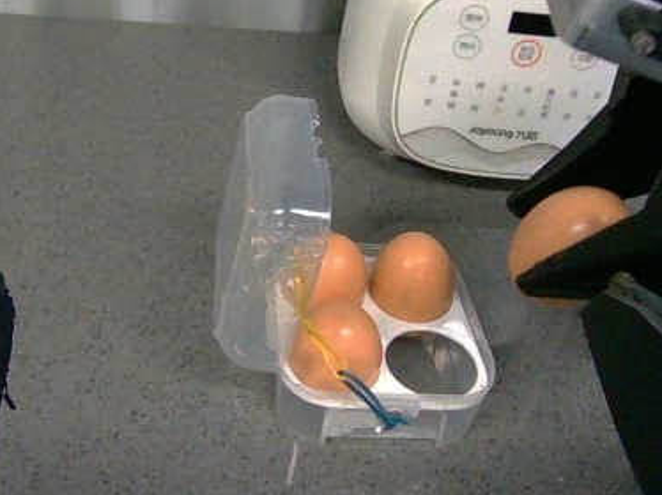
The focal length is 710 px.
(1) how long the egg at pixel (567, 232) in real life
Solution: Approximately 4.4 centimetres
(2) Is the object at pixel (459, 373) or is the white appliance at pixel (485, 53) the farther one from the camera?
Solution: The white appliance
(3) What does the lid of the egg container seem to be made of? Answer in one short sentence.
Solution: It seems to be made of clear plastic.
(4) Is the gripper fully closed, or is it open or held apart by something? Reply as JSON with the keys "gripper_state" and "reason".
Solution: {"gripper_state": "partly open", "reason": "The fingers are held apart by the egg they are gripping."}
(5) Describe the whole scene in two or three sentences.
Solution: On a speckled grey surface, a small clear container with its lid raised holds three brown eggs and has one empty slot. Black gripper fingers on the right hold another brown egg. A white appliance with printed buttons stands at the back.
